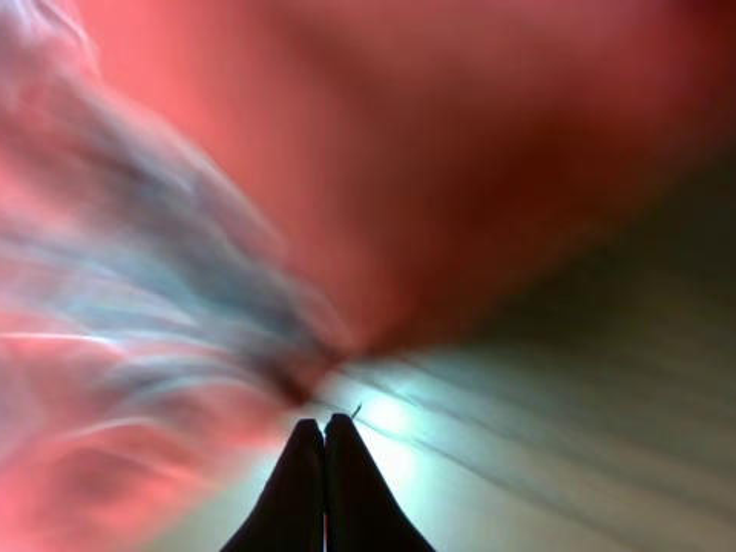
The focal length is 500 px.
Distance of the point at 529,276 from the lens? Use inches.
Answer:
about 3.9 inches
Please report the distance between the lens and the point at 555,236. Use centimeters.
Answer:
about 9.6 centimeters
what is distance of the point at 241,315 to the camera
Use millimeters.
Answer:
about 109 millimeters
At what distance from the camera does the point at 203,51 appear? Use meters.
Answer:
about 0.098 meters
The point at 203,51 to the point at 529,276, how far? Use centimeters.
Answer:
about 7.9 centimeters
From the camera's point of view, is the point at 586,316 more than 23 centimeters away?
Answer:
no
